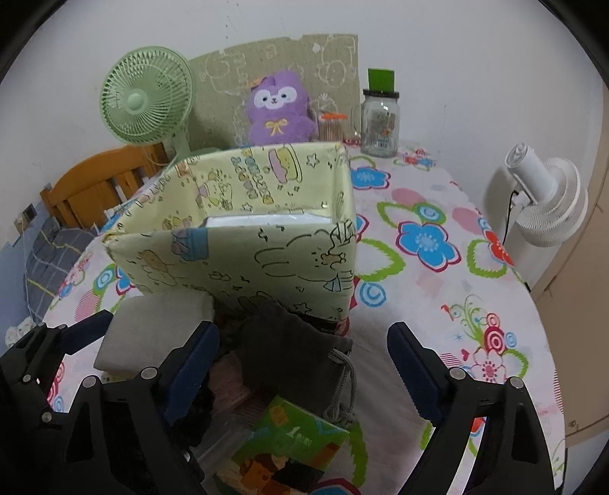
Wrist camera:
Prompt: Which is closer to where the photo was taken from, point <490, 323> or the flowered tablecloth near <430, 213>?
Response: point <490, 323>

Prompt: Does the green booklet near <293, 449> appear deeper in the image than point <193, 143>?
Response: no

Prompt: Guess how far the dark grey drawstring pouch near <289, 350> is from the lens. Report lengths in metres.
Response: about 0.133 metres

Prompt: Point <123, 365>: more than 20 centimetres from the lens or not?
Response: no

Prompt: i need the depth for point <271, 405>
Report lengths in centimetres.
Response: about 12.3 centimetres

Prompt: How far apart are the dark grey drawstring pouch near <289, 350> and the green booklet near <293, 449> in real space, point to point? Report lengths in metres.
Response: about 0.062 metres

